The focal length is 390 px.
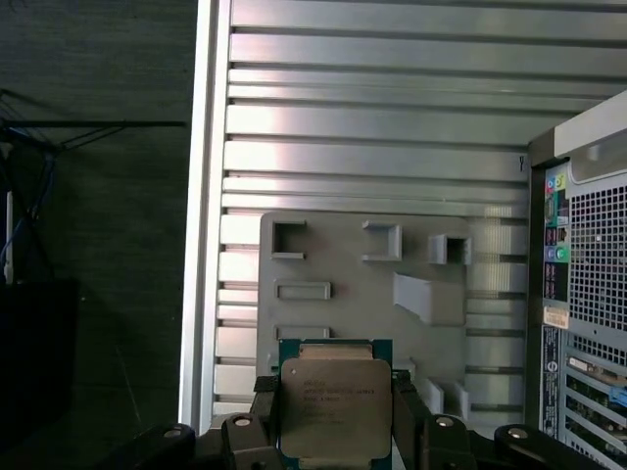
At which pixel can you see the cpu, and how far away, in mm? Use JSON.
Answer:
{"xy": [335, 405], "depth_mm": 149}

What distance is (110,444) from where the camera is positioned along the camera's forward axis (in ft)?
4.065

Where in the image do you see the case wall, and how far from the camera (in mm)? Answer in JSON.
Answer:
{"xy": [588, 295], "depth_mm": 330}

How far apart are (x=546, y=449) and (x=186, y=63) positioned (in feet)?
4.746

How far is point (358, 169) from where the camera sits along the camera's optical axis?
0.419 meters

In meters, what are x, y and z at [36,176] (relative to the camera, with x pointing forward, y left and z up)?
(1.230, 0.879, 0.199)

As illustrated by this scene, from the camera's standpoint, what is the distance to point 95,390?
4.083 ft

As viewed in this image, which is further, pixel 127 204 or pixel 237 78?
pixel 127 204

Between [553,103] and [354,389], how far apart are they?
1.380 ft

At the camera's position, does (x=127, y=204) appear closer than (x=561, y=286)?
No

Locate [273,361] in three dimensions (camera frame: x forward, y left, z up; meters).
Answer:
(0.388, 0.038, -0.123)

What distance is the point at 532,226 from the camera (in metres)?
0.397

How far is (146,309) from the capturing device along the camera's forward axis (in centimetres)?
126.2

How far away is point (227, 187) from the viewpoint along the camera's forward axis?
1.376 feet

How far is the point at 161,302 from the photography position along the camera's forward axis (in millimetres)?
1265

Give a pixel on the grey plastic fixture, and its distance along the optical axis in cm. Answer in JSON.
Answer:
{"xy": [362, 295], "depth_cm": 40.6}

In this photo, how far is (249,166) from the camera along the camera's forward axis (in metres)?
0.420

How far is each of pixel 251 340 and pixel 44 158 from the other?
3.697 feet

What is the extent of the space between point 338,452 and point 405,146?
1.115ft

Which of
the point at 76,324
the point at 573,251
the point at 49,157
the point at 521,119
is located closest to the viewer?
the point at 573,251
